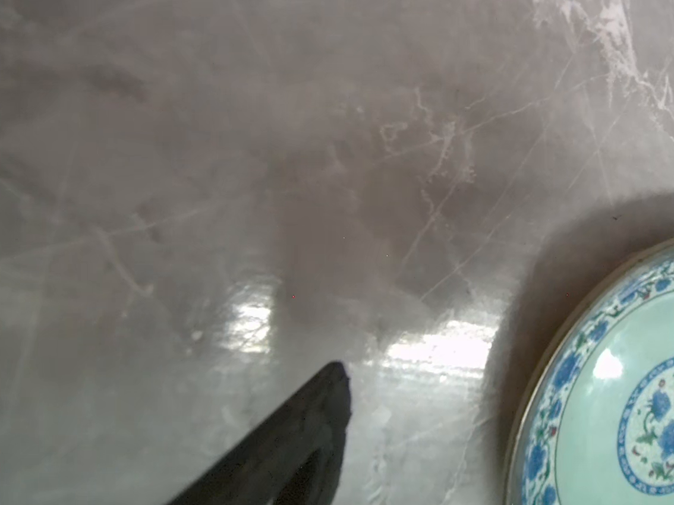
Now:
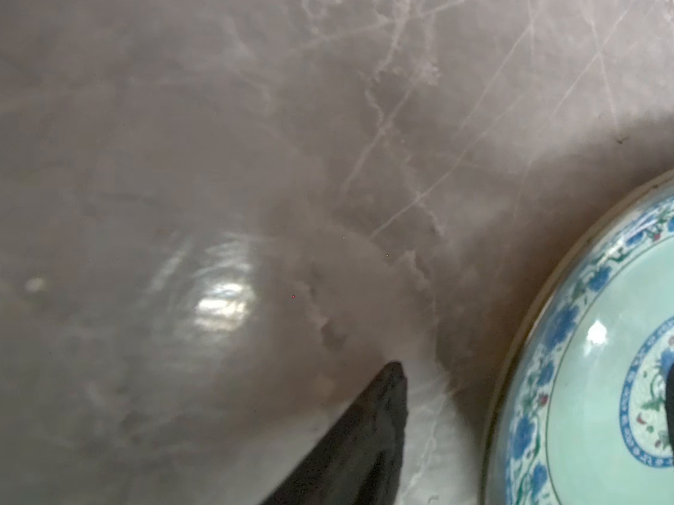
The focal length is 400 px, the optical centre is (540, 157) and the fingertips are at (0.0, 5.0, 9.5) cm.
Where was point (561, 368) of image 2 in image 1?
[567, 405]
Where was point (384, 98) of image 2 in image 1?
[435, 194]
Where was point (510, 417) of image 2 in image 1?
[525, 444]
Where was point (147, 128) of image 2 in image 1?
[274, 224]
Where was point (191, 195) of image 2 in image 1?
[299, 270]
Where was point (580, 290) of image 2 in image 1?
[583, 341]
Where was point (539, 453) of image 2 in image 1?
[549, 476]
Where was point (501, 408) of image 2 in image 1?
[518, 435]
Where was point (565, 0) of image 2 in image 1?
[570, 113]
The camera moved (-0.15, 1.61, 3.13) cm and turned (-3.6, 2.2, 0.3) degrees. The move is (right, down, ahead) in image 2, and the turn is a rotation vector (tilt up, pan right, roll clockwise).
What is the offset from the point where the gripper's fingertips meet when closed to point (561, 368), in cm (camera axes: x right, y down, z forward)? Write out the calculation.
Same point in image 1: (567, 405)
Lens distortion: small
With the camera's turn undone = (567, 405) rotated by (3.6, -2.2, -0.3) degrees = (552, 371)
Disparity in x = 552 - 561 = -9 px, too small to triangulate
Depth by eye ~ 11.6 cm
Right of the camera ~ 0.6 cm
Down from the camera ~ 5.7 cm
From the fingertips = (right, down, depth) - fingertips = (0.6, 5.7, 11.6) - (0.0, 5.0, 9.5) = (0.6, 0.7, 2.1) cm
Between the fingers? no
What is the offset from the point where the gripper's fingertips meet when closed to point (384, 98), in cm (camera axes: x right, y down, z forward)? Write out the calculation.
Same point in image 1: (435, 194)
Lens distortion: small, but non-square pixels can throw off triangulation
Depth by eye ~ 9.3 cm
Right of the camera = (x - centre x) * depth / focal length = (384 - 540) * 9.3 / 400 = -3.6 cm
Down from the camera = (y - centre y) * depth / focal length = (98 - 157) * 9.3 / 400 = -1.4 cm
From the fingertips = (right, down, depth) - fingertips = (-3.6, -1.4, 9.3) - (0.0, 5.0, 9.5) = (-3.6, -6.4, -0.2) cm
Between the fingers? no
